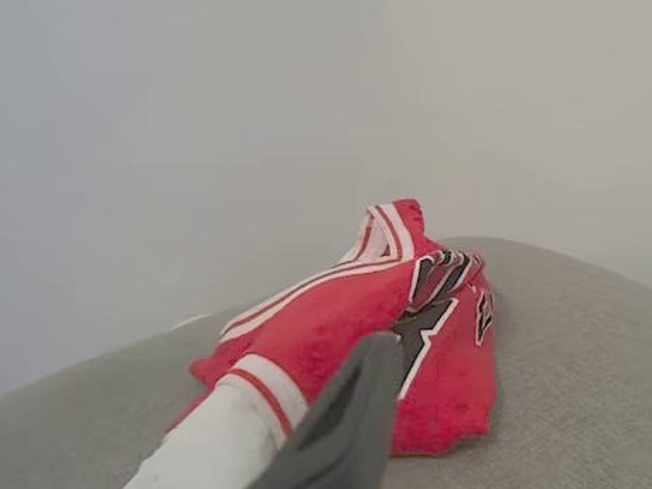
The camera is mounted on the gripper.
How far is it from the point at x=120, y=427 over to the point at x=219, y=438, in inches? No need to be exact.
5 in
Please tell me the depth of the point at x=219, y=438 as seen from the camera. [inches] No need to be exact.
11 in
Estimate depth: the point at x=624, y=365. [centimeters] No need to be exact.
35 cm
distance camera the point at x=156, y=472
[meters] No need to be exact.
0.29 m
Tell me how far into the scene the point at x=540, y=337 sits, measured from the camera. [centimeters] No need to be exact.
39 cm
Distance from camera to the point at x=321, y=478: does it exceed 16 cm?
Nope
